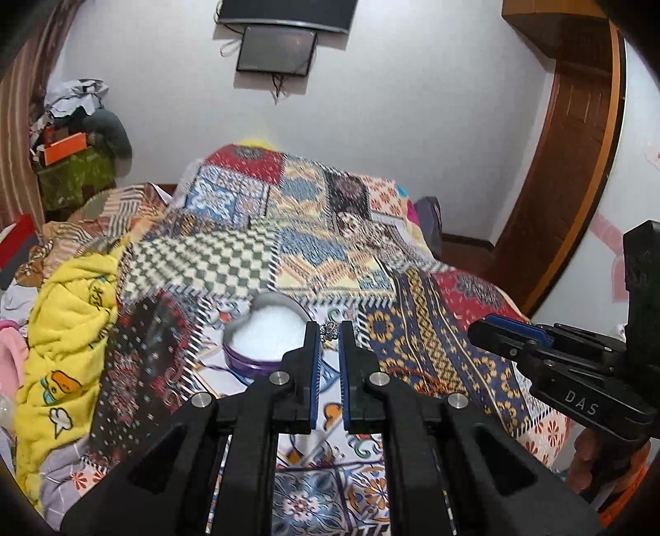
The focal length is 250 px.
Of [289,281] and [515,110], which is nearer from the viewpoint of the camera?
[289,281]

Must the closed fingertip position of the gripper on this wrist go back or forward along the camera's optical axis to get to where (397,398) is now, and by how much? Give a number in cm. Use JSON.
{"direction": "back", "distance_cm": 6.3}

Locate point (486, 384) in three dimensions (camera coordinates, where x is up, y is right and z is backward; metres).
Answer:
(-0.141, 0.185, -0.236)

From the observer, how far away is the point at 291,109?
48.62 inches

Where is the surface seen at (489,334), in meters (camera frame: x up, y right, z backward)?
(-0.042, 0.097, -0.129)

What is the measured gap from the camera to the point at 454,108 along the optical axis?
130.2cm

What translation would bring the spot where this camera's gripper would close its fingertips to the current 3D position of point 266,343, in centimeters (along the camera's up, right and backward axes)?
(-4.3, -6.4, -10.9)

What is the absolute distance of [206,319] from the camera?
26.4cm

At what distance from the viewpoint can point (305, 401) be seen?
0.237ft

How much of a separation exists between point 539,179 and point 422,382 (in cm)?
213.0

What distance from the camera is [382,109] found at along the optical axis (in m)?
1.293

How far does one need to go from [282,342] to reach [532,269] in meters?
1.993

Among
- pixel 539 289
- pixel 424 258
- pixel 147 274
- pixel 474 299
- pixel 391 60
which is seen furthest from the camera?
pixel 391 60

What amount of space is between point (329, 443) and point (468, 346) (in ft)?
0.738

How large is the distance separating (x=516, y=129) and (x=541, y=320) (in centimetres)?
149.3

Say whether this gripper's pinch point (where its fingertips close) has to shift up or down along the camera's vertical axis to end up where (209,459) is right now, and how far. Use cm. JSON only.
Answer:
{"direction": "down", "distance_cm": 1.9}

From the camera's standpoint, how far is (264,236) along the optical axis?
1.264 ft

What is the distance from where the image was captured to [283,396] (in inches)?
2.90

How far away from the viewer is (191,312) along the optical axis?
263 mm

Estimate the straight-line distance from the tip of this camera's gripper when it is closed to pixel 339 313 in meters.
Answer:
0.193

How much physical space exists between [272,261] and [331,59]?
1.353 meters

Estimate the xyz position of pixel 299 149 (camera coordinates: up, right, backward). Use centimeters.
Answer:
(69.3, -19.0, -139.7)

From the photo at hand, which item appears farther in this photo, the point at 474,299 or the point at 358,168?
the point at 358,168

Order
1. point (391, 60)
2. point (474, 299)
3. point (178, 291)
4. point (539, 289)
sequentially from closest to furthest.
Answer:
point (178, 291), point (474, 299), point (539, 289), point (391, 60)

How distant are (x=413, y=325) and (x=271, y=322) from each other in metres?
0.197

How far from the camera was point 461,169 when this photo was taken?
1.598 meters
